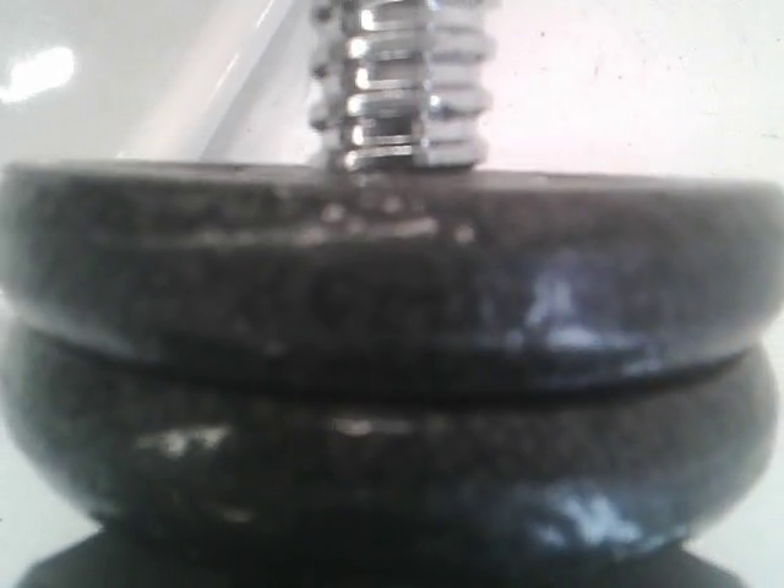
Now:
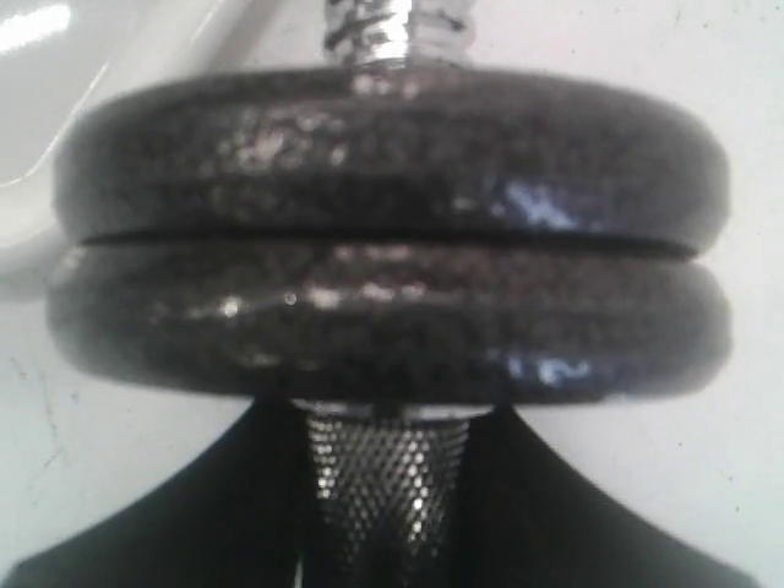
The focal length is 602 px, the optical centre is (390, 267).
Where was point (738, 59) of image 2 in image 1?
[645, 119]
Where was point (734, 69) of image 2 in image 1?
[642, 127]
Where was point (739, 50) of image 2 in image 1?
[646, 111]
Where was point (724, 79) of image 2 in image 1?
[634, 135]
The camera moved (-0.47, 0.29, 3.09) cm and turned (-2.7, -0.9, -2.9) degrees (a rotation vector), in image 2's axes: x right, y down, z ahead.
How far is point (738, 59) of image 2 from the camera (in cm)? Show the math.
In image 1: (645, 119)
Lens distortion: small
Corrected for the turn = (645, 119) rotated by (2.7, 0.9, 2.9) degrees = (668, 101)
Parallax in x = 668 − 738 = -70 px
Pixels from centre = 668 − 390 = 278 px
Depth = (focal length × move right − pixels from centre × move ahead) / parallax = (602 × (-0.47) − 278 × 3.09) / (-70) = (-282.94 − 859.02) / (-70) = -1141.96 / (-70) = 16.3 cm
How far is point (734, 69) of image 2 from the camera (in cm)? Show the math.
In image 1: (642, 127)
Lens distortion: small
Corrected for the turn = (642, 127) rotated by (2.7, 0.9, 2.9) degrees = (664, 109)
Parallax in x = 664 − 734 = -70 px
Pixels from centre = 664 − 390 = 274 px
Depth = (focal length × move right − pixels from centre × move ahead) / parallax = (602 × (-0.47) − 274 × 3.09) / (-70) = (-282.94 − 846.66) / (-70) = -1129.6 / (-70) = 16.1 cm
